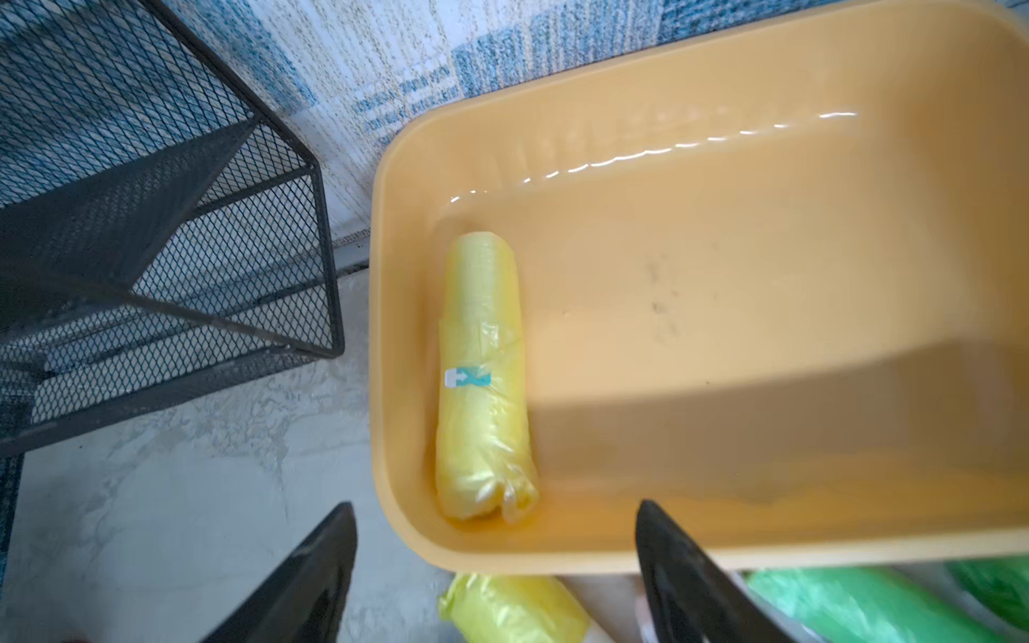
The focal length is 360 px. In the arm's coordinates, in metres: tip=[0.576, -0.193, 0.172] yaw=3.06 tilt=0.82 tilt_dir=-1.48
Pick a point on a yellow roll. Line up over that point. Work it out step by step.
Yellow roll: pixel (484, 449)
Spot straight below the gripper: (530, 483)
Gap right in the image ≈ -0.022 m
Gap up in the image ≈ 0.015 m
Image right, in the arm's axes = (cos(yaw), sin(yaw)) = (cos(3.06), sin(3.06)) = (-0.997, 0.082)
Image up, in the arm's axes = (-sin(yaw), cos(yaw)) = (-0.082, -0.997)
Move = gap right · image right + gap up · image up = -0.022 · (-0.997, 0.082) + 0.015 · (-0.082, -0.997) = (0.021, -0.017) m
New position = tip + move = (0.576, -0.193) + (0.021, -0.017) = (0.597, -0.210) m
Distance to move = √(0.021² + (-0.017)²) = 0.027 m
Lined up already (within 0.02 m)? 0.027 ≥ 0.02, so no
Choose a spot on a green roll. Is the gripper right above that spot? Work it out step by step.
Green roll: pixel (855, 604)
Spot straight below the gripper: (530, 483)
Gap right in the image ≈ 0.136 m
Gap up in the image ≈ -0.043 m
Image right, in the arm's axes = (cos(yaw), sin(yaw)) = (cos(3.06), sin(3.06)) = (-0.997, 0.082)
Image up, in the arm's axes = (-sin(yaw), cos(yaw)) = (-0.082, -0.997)
Move = gap right · image right + gap up · image up = 0.136 · (-0.997, 0.082) + (-0.043) · (-0.082, -0.997) = (-0.132, 0.054) m
New position = tip + move = (0.576, -0.193) + (-0.132, 0.054) = (0.444, -0.139) m
Distance to move = √((-0.132)² + 0.054²) = 0.143 m
Lined up (within 0.02 m)? 0.143 ≥ 0.02, so no
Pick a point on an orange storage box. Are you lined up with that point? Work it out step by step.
Orange storage box: pixel (755, 197)
Spot straight below the gripper: (530, 483)
Gap right in the image ≈ 0.153 m
Gap up in the image ≈ 0.163 m
Image right, in the arm's axes = (cos(yaw), sin(yaw)) = (cos(3.06), sin(3.06)) = (-0.997, 0.082)
Image up, in the arm's axes = (-sin(yaw), cos(yaw)) = (-0.082, -0.997)
Move = gap right · image right + gap up · image up = 0.153 · (-0.997, 0.082) + 0.163 · (-0.082, -0.997) = (-0.166, -0.150) m
New position = tip + move = (0.576, -0.193) + (-0.166, -0.150) = (0.410, -0.343) m
Distance to move = √((-0.166)² + (-0.150)²) = 0.224 m
Lined up (within 0.02 m)? 0.224 ≥ 0.02, so no
